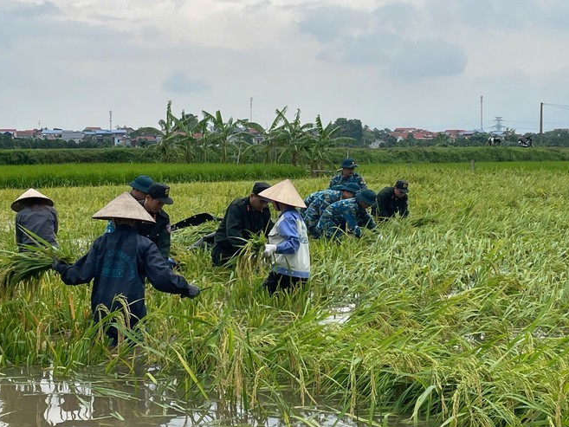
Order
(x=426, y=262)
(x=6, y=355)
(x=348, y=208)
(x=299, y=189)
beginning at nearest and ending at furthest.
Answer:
(x=6, y=355) < (x=426, y=262) < (x=348, y=208) < (x=299, y=189)

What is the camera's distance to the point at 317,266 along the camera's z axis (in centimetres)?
683

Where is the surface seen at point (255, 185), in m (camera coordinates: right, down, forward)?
(-0.24, -0.23, 6.37)

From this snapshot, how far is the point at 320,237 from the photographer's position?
28.3 ft

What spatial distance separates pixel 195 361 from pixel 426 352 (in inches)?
49.9

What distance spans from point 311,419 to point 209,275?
300 centimetres

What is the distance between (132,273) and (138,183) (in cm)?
132

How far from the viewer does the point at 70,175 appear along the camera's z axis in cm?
2020

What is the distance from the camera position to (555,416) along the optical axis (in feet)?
11.0

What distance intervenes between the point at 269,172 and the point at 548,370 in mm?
21155

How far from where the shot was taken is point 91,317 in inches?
193

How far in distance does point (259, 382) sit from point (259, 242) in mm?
1954

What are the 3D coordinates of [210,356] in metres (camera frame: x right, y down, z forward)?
(-0.41, 0.79, 4.25)

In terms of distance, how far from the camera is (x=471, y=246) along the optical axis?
307 inches

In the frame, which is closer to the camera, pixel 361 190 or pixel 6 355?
pixel 6 355

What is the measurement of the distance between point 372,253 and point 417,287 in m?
1.55

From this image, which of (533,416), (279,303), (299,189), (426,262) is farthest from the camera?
(299,189)

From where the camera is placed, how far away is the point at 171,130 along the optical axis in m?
30.4

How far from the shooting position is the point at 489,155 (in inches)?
1568

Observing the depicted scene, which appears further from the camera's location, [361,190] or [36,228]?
[361,190]

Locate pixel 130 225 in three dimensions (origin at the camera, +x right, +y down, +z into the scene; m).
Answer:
(-0.93, 0.07, 4.59)

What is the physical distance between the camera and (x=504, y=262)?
720cm

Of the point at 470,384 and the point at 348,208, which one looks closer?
the point at 470,384
